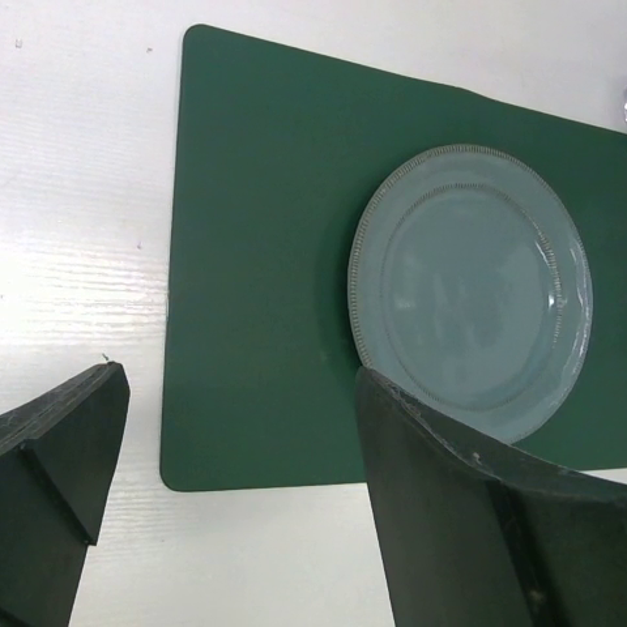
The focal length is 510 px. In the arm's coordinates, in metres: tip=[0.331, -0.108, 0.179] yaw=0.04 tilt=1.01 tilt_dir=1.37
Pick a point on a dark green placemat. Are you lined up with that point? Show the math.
Dark green placemat: at (261, 261)
Going straight down, the gripper lands at: (154, 364)
Error right in the picture ≈ 0.068 m
Error up in the picture ≈ 0.066 m
Picture right, in the arm's axes = (cos(yaw), sin(yaw)) = (cos(0.04), sin(0.04)) = (0.999, 0.040)
Picture up, in the arm's axes = (-sin(yaw), cos(yaw)) = (-0.040, 0.999)
Move = error right · picture right + error up · picture up = 0.068 · (0.999, 0.040) + 0.066 · (-0.040, 0.999) = (0.065, 0.069) m
Goal = tip + move = (0.331, -0.108) + (0.065, 0.069) = (0.396, -0.039) m
Length of the move = √(0.065² + 0.069²) = 0.095 m
Lined up (within 0.02 m)? 0.095 ≥ 0.02, so no
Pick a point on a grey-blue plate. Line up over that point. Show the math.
Grey-blue plate: at (470, 288)
Going straight down, the gripper lands at: (154, 364)
Error right in the picture ≈ 0.231 m
Error up in the picture ≈ 0.056 m
Picture right, in the arm's axes = (cos(yaw), sin(yaw)) = (cos(0.04), sin(0.04)) = (0.999, 0.040)
Picture up, in the arm's axes = (-sin(yaw), cos(yaw)) = (-0.040, 0.999)
Move = error right · picture right + error up · picture up = 0.231 · (0.999, 0.040) + 0.056 · (-0.040, 0.999) = (0.229, 0.065) m
Goal = tip + move = (0.331, -0.108) + (0.229, 0.065) = (0.560, -0.043) m
Length of the move = √(0.229² + 0.065²) = 0.238 m
Lined up before moving (within 0.02 m)? 0.238 ≥ 0.02, so no
